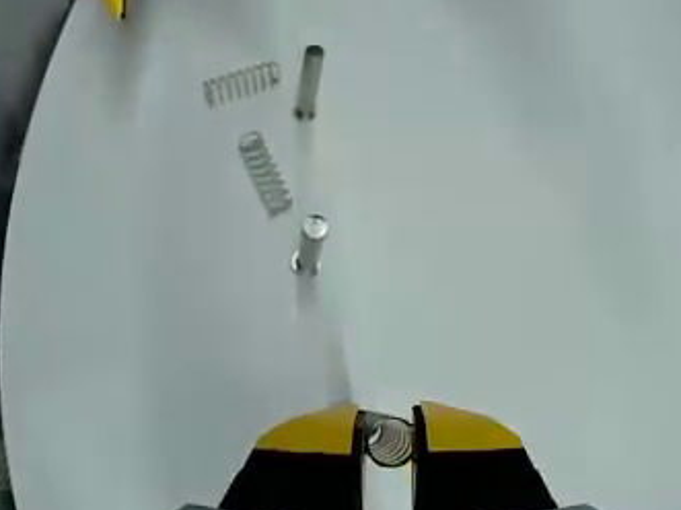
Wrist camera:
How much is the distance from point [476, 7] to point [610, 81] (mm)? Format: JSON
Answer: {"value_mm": 159}
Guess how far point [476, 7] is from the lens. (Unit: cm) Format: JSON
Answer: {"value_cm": 35.5}
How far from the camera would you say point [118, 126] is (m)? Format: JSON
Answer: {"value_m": 0.255}
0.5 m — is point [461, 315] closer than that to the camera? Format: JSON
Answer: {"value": true}
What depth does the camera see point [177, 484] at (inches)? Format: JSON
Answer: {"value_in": 7.7}
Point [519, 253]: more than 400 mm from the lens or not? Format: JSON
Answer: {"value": false}
